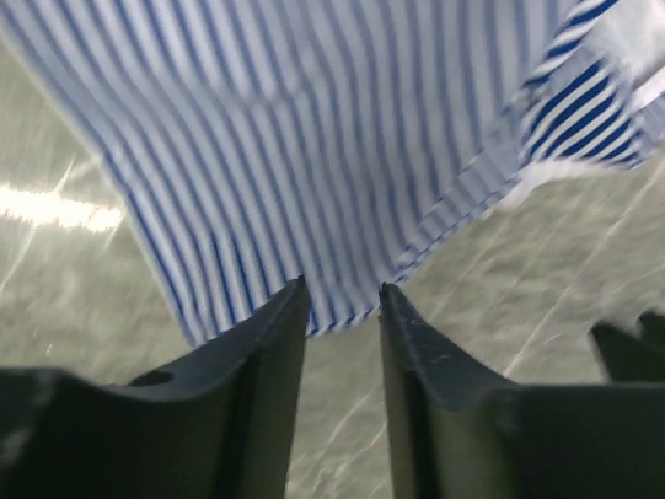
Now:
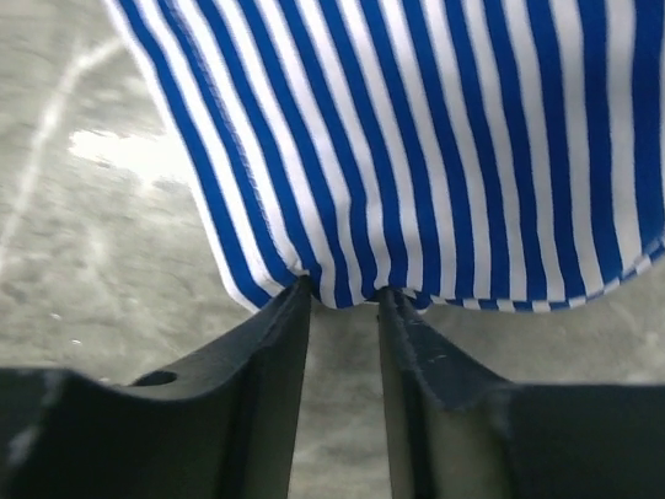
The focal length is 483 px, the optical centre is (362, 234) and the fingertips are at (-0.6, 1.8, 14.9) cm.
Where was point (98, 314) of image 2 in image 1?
[66, 329]
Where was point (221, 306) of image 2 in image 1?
[154, 317]
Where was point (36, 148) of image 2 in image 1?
[32, 224]
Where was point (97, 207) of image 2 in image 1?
[72, 259]
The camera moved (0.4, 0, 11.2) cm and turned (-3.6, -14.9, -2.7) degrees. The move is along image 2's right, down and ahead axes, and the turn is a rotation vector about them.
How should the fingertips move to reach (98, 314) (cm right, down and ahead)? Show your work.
Match in image 1: (66, 329)
Lens distortion: small
Corrected for the turn = (66, 329) rotated by (3.6, 14.9, 2.7) degrees = (217, 279)
Disparity in x = 217 - 98 = 119 px
Pixels from centre = 217 - 362 = -145 px
Depth = (focal length * move right - pixels from centre * move ahead) / disparity = (483 * 0.4 - (-145) * 11.2) / 119 = (193.2 - (-1624)) / 119 = 1817.2 / 119 = 15.3 cm
Right of the camera = (x - centre x) * depth / focal length = (98 - 362) * 15.3 / 483 = -8.4 cm
Down from the camera = (y - centre y) * depth / focal length = (314 - 234) * 15.3 / 483 = 2.5 cm
Offset = (right, down, depth) - fingertips = (-8.4, 2.5, 15.3) - (-0.6, 1.8, 14.9) = (-7.8, 0.7, 0.4) cm
Between the fingers? no
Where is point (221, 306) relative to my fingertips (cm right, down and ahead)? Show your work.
Match in image 1: (154, 317)
Lens distortion: small
Corrected for the turn = (154, 317) rotated by (3.6, 14.9, 2.7) degrees = (289, 275)
Disparity in x = 289 - 221 = 68 px
Pixels from centre = 289 - 362 = -73 px
Depth = (focal length * move right - pixels from centre * move ahead) / disparity = (483 * 0.4 - (-73) * 11.2) / 68 = (193.2 - (-817.6)) / 68 = 1010.8 / 68 = 14.9 cm
Right of the camera = (x - centre x) * depth / focal length = (221 - 362) * 14.9 / 483 = -4.3 cm
Down from the camera = (y - centre y) * depth / focal length = (306 - 234) * 14.9 / 483 = 2.2 cm
Offset = (right, down, depth) - fingertips = (-4.3, 2.2, 14.9) - (-0.6, 1.8, 14.9) = (-3.7, 0.4, 0.0) cm
Between the fingers? maybe
